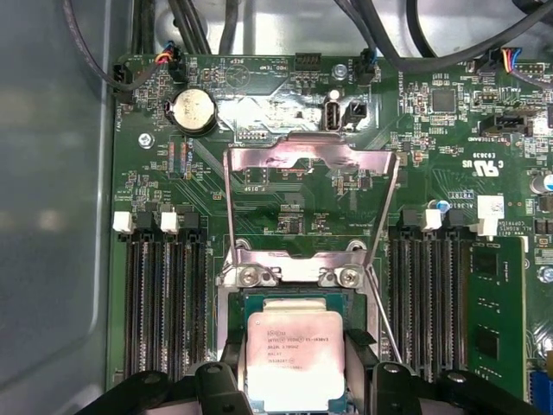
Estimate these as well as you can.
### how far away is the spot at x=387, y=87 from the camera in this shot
Roughly 16.9 centimeters

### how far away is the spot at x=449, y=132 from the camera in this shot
Roughly 16.8 centimeters

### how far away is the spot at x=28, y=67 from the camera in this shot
Roughly 11.2 centimeters

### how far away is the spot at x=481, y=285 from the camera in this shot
Roughly 14.8 centimeters

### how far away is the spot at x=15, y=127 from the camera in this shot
Roughly 10.7 centimeters

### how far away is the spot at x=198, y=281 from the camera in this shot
Roughly 16.1 centimeters

